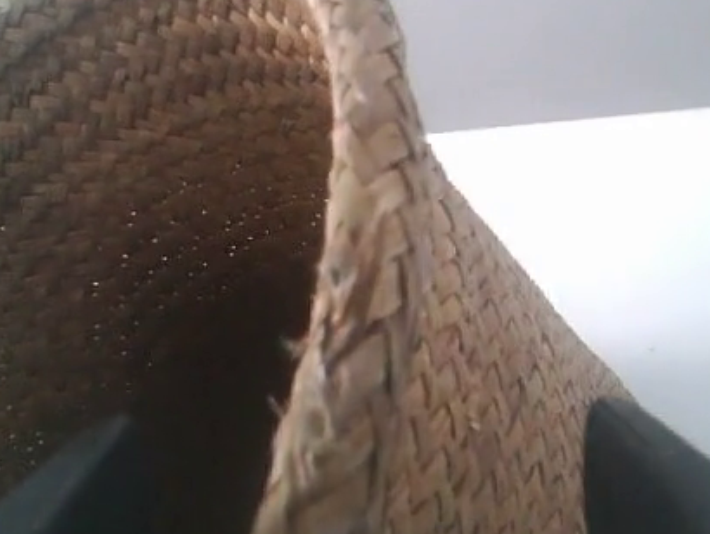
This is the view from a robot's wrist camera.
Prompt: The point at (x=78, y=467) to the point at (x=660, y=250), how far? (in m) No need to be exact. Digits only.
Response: 0.30

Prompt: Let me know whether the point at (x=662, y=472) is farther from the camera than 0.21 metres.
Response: No.

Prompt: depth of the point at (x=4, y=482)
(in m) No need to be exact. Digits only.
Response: 0.21

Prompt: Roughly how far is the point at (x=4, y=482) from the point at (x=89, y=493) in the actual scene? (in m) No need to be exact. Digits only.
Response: 0.13

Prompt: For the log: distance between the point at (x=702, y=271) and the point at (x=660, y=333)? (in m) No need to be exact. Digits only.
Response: 0.03

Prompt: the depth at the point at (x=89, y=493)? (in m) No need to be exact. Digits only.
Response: 0.09

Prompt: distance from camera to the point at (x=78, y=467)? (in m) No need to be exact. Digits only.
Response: 0.09

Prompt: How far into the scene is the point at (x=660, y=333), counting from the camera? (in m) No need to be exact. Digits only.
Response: 0.33

